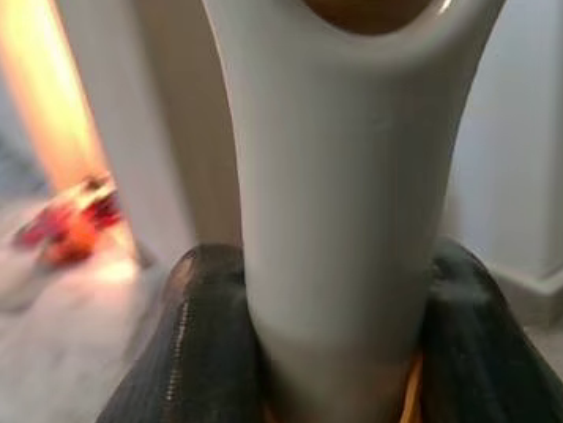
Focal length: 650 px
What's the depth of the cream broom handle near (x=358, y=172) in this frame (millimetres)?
60 mm
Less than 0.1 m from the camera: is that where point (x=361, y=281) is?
yes
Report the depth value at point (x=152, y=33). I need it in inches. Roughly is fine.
40 in
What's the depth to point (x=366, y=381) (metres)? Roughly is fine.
0.07 m
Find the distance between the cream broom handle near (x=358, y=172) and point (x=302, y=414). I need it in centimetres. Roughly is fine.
3 cm
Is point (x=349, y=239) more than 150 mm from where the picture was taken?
no
